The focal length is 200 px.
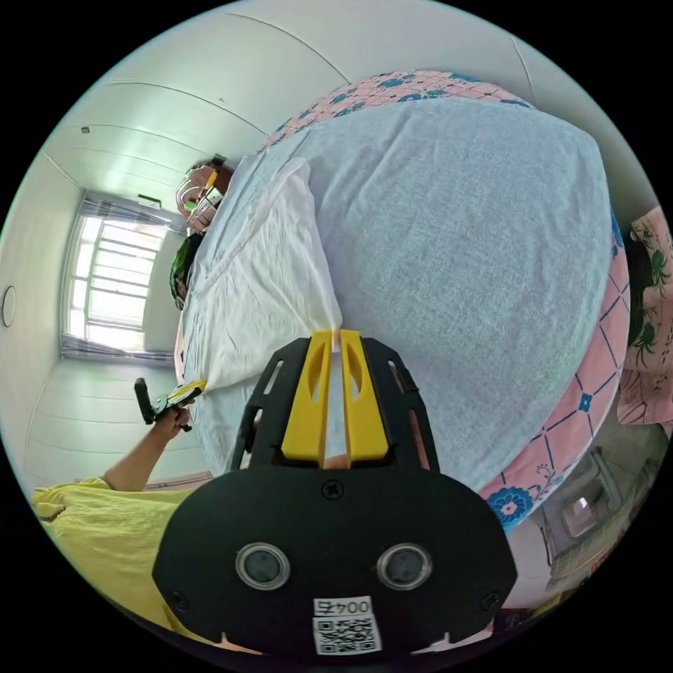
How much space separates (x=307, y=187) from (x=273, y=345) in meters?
0.272

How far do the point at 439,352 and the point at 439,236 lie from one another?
4.23 inches

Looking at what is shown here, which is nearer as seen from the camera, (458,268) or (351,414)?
(351,414)

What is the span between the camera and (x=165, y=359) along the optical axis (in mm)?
3227

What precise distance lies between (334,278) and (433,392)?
0.166 metres

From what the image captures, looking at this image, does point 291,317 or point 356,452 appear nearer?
point 356,452

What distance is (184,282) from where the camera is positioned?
151.6 cm

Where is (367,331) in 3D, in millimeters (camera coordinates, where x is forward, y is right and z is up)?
(195, 29, 10)

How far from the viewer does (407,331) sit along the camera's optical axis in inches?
6.69

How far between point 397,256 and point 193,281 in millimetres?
1009

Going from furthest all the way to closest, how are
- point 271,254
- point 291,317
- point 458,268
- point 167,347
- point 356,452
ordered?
1. point 167,347
2. point 271,254
3. point 291,317
4. point 458,268
5. point 356,452

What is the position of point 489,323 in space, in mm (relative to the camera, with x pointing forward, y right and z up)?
(126, 118, 15)

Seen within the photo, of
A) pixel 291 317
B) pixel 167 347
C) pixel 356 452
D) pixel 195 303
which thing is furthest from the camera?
pixel 167 347

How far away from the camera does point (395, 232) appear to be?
18.3 centimetres

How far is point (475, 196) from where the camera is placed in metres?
0.129

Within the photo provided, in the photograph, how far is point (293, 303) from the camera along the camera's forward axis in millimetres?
257

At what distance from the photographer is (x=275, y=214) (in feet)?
1.024

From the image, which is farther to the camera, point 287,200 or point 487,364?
point 287,200

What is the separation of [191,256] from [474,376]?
7.121 feet

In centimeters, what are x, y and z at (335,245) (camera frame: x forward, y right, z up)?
(23.2, -0.4, 12.3)

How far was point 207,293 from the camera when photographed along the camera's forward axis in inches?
22.30

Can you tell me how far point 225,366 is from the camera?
387 millimetres

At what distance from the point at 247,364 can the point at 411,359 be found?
10.84 inches
